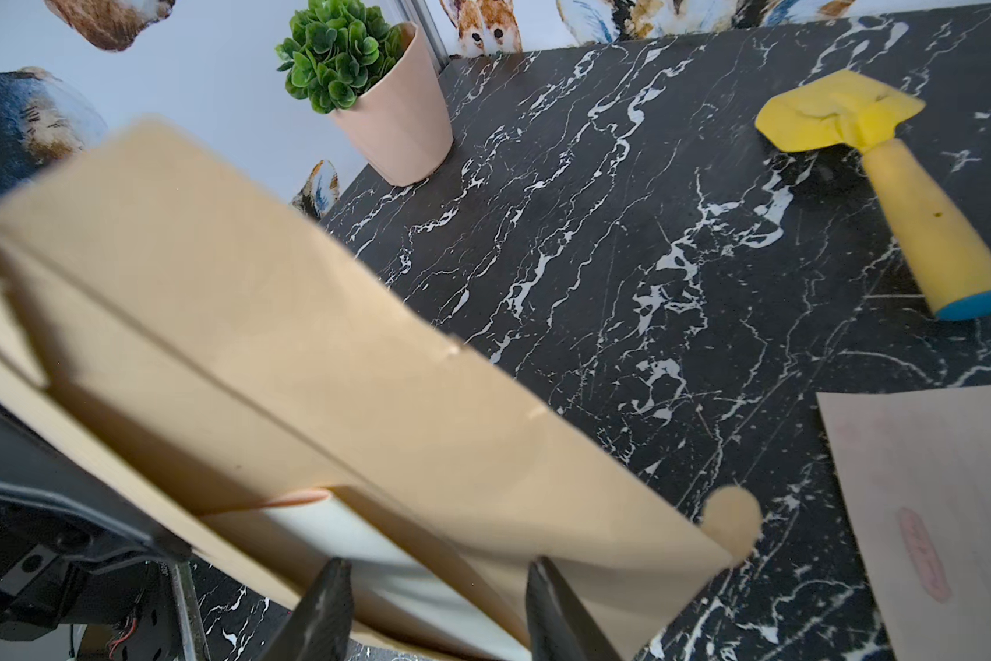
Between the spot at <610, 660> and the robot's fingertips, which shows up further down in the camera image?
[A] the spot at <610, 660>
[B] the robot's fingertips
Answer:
[A]
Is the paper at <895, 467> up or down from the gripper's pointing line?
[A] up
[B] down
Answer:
[B]
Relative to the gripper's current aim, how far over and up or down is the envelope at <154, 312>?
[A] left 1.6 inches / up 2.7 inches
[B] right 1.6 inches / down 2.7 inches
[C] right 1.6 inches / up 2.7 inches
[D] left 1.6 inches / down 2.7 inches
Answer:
[A]
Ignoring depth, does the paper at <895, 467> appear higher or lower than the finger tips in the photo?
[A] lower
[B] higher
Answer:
[B]
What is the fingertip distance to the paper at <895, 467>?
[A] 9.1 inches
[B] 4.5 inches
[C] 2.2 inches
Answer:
[A]
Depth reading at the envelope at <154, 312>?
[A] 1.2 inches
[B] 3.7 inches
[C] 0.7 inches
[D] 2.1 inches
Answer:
[D]
